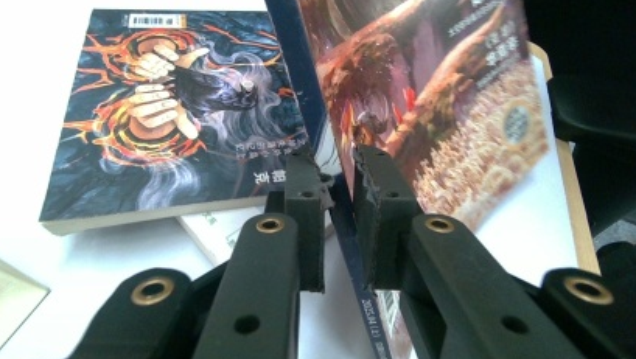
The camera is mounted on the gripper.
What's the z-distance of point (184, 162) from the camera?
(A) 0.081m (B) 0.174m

B

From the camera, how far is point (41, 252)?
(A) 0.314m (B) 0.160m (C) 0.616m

B

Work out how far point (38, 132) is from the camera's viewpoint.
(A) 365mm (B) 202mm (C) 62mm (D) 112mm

B

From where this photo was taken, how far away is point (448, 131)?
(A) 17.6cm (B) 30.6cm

A

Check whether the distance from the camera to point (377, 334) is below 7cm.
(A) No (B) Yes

A

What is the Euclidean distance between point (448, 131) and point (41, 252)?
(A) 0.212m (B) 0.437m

A

